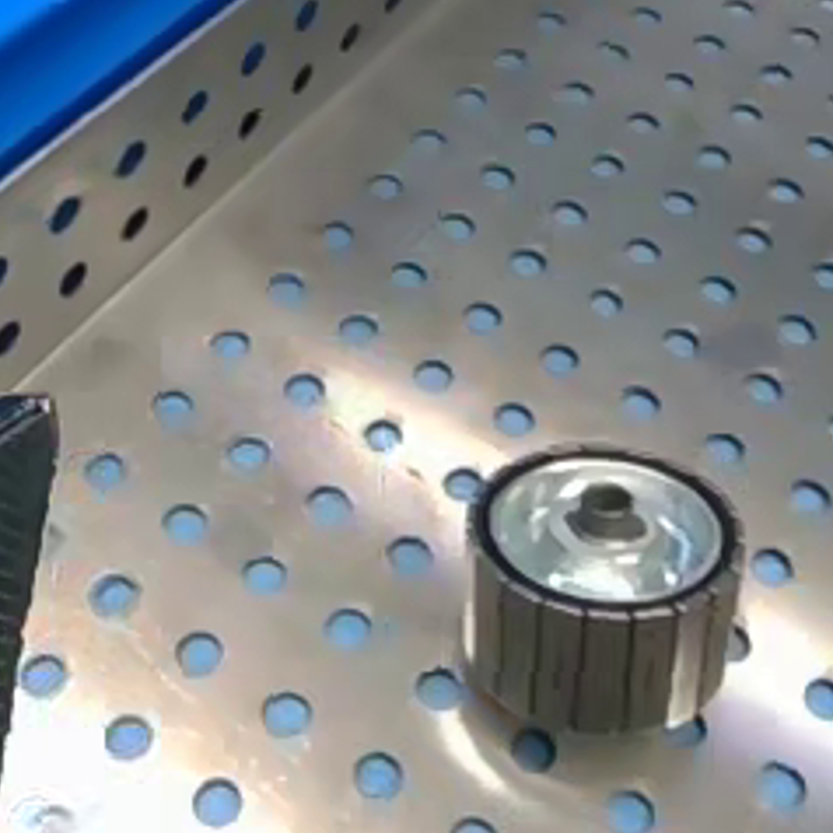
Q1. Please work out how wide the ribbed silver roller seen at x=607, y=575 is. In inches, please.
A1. 1.4 in

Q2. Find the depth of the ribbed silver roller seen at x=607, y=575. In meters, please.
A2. 0.183 m

